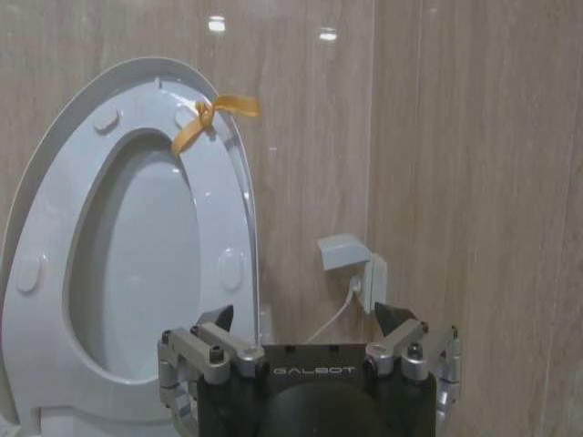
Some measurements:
nearer of point (442, 268) and point (363, 83): point (442, 268)
closer to camera (point (32, 143) vs point (74, 131)): point (74, 131)
measured depth of point (87, 137) (centimeters): 47.7
d(point (87, 137), point (113, 330)) (centimeters): 24.3
point (113, 330) depth from viewpoint (centimeters): 47.8
point (96, 106) z-depth (centimeters): 50.6
